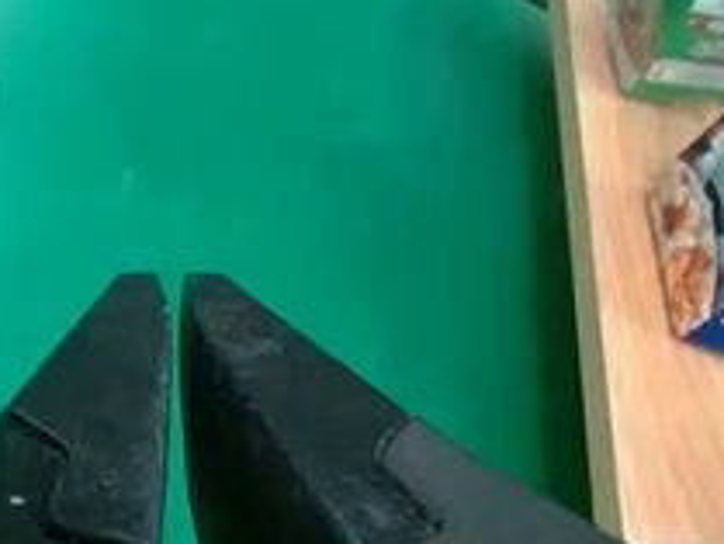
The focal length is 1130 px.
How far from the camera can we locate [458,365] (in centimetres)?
41.7

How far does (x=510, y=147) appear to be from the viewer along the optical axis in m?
0.51

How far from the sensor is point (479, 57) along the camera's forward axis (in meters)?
0.54

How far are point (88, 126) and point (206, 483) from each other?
32.2 centimetres

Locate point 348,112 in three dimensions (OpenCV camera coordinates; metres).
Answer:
(-0.007, -0.066, 0.471)

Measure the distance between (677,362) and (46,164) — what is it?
21.6cm

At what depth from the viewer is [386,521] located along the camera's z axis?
6.6 centimetres

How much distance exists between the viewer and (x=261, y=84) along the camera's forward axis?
45.6 cm

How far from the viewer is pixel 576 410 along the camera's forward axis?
0.43 meters

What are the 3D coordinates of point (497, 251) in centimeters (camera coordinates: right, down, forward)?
(4.9, -0.9, 46.3)

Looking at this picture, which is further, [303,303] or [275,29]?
[275,29]

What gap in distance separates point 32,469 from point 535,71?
50.8 centimetres

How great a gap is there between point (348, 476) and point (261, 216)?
1.134 feet

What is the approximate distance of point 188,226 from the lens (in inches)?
15.39

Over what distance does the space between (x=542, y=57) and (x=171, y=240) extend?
0.25 metres

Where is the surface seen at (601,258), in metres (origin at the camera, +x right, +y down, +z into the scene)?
(0.078, -0.006, 0.417)

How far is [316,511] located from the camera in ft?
0.22

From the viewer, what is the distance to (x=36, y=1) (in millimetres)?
419

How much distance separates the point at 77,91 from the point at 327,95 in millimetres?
112
